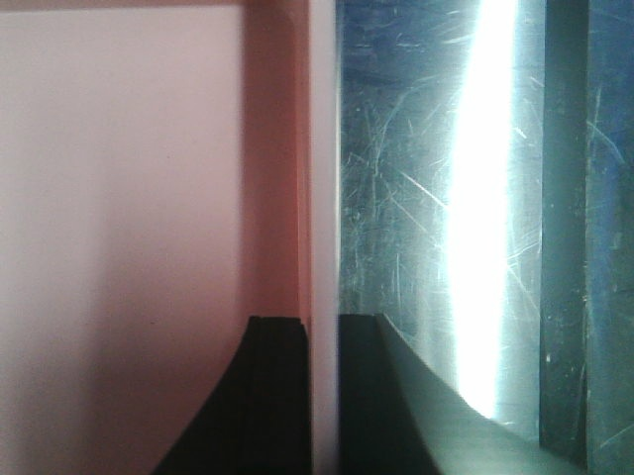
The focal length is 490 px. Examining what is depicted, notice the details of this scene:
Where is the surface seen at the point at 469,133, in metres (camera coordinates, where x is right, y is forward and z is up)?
(0.059, 0.189, 0.034)

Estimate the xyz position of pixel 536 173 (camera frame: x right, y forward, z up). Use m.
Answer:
(0.084, 0.187, 0.018)

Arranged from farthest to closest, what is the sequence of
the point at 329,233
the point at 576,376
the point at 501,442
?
1. the point at 576,376
2. the point at 329,233
3. the point at 501,442

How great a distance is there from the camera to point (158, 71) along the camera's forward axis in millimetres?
166

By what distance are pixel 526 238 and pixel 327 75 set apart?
106 mm

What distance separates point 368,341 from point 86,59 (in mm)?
136

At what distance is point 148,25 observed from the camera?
0.543 ft

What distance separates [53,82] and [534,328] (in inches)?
7.51

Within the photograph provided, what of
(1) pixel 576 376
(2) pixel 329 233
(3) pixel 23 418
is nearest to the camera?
(2) pixel 329 233

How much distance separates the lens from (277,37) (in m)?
0.169

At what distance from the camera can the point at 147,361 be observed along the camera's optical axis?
163 millimetres

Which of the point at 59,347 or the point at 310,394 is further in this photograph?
the point at 59,347

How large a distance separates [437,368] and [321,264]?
4.00 inches

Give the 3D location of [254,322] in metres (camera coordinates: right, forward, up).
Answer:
(-0.013, 0.101, -0.021)

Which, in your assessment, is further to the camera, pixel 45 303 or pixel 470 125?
pixel 470 125

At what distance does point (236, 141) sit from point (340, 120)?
46mm

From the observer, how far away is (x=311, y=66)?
15.3 cm

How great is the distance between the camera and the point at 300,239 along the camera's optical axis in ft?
0.532

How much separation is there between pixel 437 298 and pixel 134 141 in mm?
123

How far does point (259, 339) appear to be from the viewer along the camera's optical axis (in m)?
0.094

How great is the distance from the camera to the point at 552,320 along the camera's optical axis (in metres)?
0.184

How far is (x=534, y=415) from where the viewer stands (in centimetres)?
18.3

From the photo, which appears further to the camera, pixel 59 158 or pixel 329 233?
pixel 59 158
